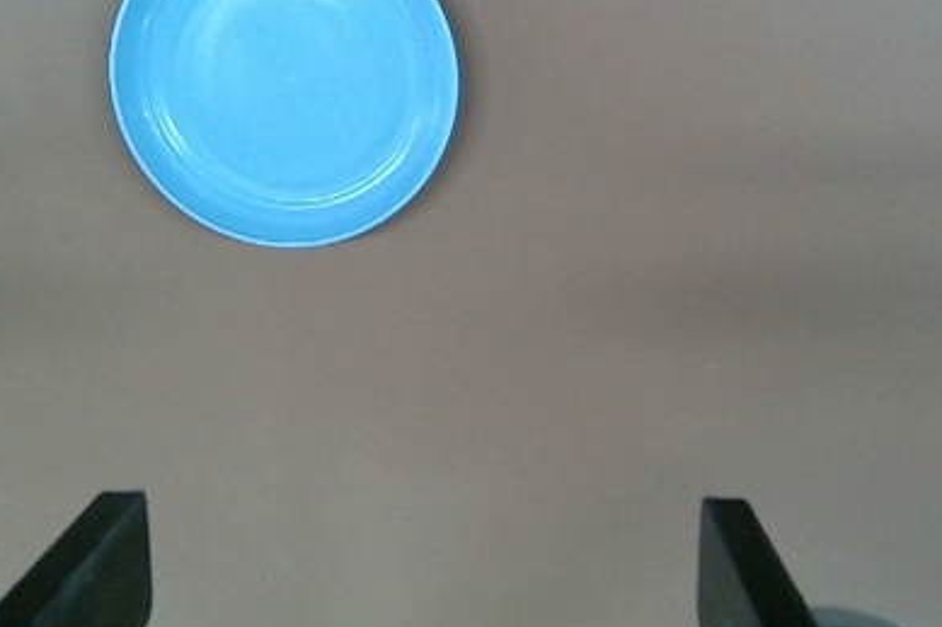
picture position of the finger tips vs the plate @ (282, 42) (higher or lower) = Lower.
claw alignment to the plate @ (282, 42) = 4.3 inches to the left and 3.7 inches up.
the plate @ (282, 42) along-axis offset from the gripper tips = 15.6 inches.
